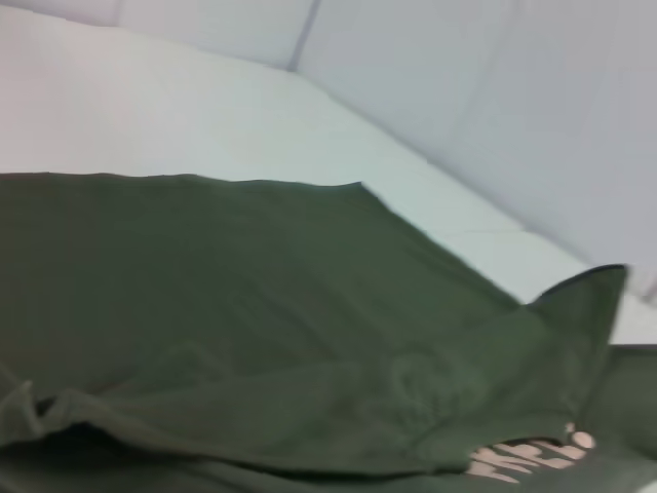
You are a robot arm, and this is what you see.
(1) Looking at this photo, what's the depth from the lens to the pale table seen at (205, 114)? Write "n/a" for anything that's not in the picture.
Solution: 75.6 cm
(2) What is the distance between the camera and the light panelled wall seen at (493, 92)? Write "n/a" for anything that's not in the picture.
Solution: 96.6 cm
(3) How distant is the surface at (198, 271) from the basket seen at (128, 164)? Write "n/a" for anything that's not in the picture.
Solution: n/a
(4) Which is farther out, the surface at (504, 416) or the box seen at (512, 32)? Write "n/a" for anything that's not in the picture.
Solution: n/a
